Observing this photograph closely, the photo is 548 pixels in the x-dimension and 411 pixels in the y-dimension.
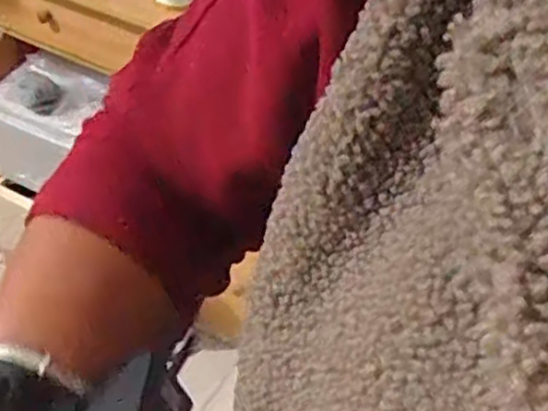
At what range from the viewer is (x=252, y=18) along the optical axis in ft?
0.953

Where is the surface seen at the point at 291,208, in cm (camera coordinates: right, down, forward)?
(0.6, 0.1, 25.0)

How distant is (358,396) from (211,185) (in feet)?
0.414

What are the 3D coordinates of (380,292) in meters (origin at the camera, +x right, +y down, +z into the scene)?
(0.032, 0.026, 0.222)

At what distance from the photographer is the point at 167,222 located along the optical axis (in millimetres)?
316

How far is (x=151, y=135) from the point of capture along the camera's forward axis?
1.024ft

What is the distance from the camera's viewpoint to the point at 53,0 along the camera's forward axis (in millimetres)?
1149

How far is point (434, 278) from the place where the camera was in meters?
0.207

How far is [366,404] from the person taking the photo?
220 mm

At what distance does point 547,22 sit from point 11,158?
127.8cm

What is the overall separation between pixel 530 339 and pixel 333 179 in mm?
112

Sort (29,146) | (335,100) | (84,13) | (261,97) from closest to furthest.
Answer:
1. (335,100)
2. (261,97)
3. (84,13)
4. (29,146)

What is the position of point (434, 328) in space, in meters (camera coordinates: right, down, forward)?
(0.045, 0.035, 0.207)

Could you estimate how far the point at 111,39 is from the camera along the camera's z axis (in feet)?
3.962

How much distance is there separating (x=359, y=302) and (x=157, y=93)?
5.59 inches

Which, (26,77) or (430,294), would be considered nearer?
(430,294)

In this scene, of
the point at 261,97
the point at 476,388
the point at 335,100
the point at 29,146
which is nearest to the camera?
the point at 476,388

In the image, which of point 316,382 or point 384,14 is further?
point 316,382

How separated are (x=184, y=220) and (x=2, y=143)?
1.068 meters

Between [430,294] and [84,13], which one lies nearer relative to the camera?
[430,294]

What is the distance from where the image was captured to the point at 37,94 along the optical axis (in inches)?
48.84

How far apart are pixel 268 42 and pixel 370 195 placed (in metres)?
0.087

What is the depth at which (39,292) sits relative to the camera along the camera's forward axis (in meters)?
0.294
